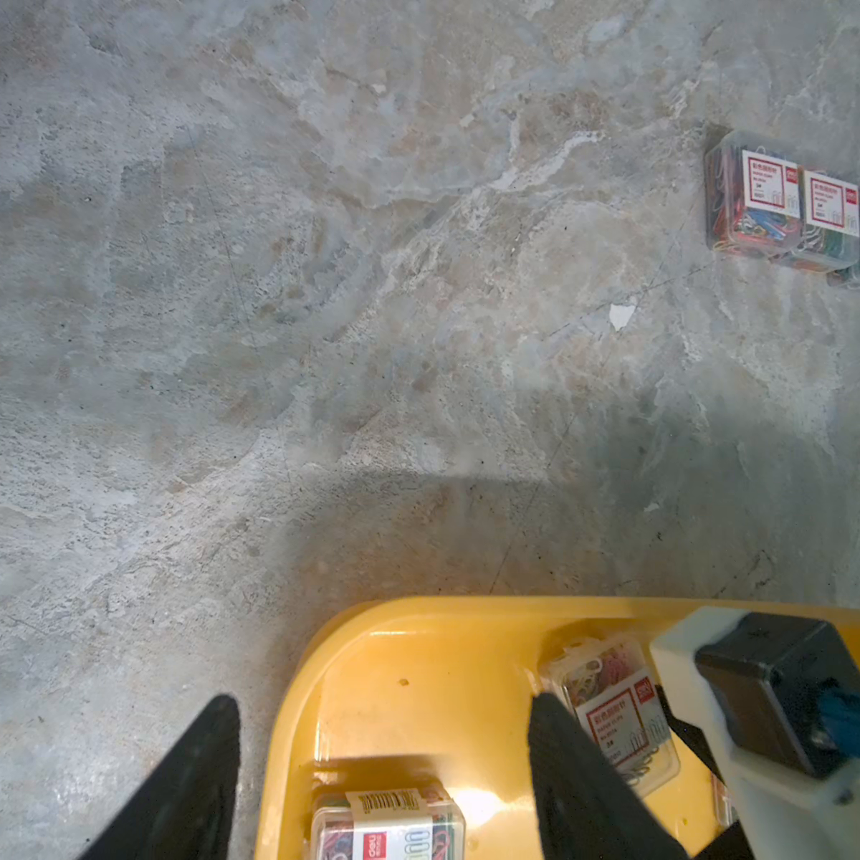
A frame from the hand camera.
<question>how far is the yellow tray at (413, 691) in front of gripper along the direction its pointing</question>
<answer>97 millimetres or so.</answer>
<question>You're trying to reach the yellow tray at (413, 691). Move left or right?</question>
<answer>It's right for the yellow tray at (413, 691).</answer>
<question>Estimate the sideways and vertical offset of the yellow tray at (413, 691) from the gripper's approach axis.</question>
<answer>It's 15 millimetres to the right and 122 millimetres down.</answer>
